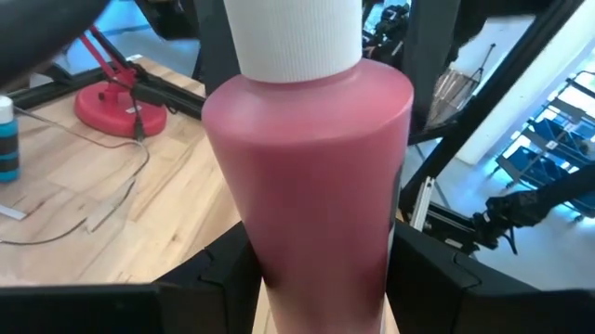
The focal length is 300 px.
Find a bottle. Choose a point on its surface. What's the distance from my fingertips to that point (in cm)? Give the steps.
Where the fingertips would meet: pixel (327, 222), depth ≈ 11.0 cm
Bottle: pixel (307, 116), depth ≈ 5.7 cm
Forward = object depth - fingertip depth = 5.7 - 11.0 = -5.3 cm
Right of the fingertips ≈ -0.9 cm
Down from the fingertips ≈ -2.9 cm
Distance = sqrt(forward^2 + right^2 + down^2) = sqrt((-5.3)^2 + (-0.9)^2 + (-2.9)^2) = 6.1 cm
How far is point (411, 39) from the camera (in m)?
0.084
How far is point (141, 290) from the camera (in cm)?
3.5
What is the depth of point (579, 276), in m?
2.844
